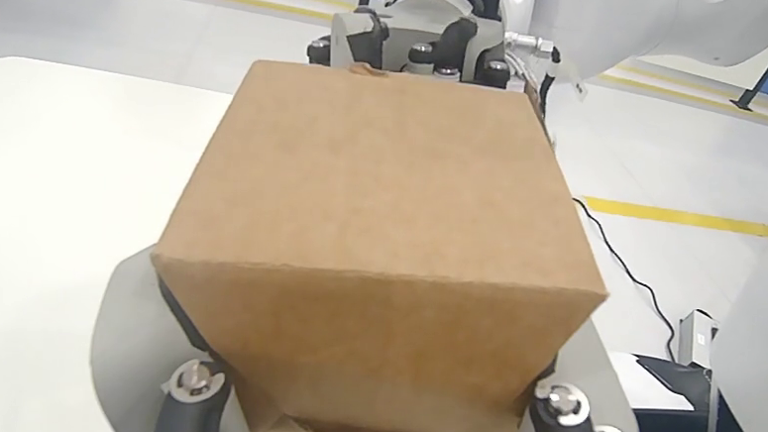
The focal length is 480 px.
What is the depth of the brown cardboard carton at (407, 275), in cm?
8.2
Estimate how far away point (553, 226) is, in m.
0.089
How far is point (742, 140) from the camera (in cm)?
285.0
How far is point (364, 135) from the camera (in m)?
0.106
